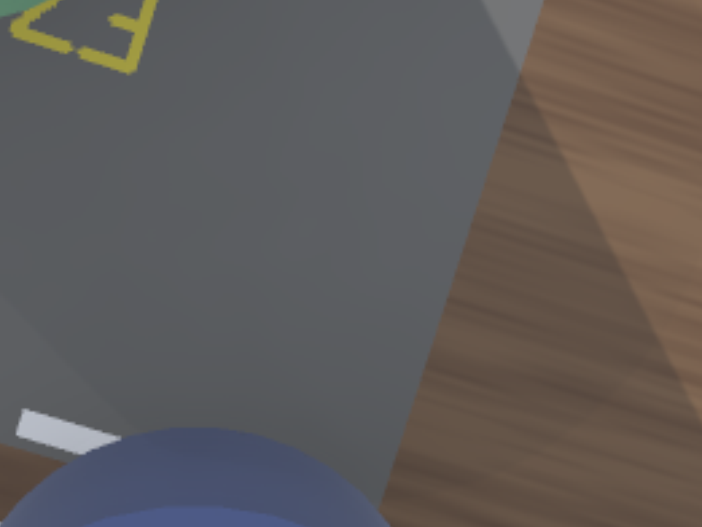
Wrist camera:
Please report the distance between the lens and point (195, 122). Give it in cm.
About 11.3cm.
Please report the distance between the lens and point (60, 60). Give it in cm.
About 11.1cm.
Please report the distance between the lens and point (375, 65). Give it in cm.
About 11.5cm.
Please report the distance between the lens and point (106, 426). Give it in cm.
About 11.4cm.
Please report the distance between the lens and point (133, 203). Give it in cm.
About 11.3cm.
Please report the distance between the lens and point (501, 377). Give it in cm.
About 11.9cm.
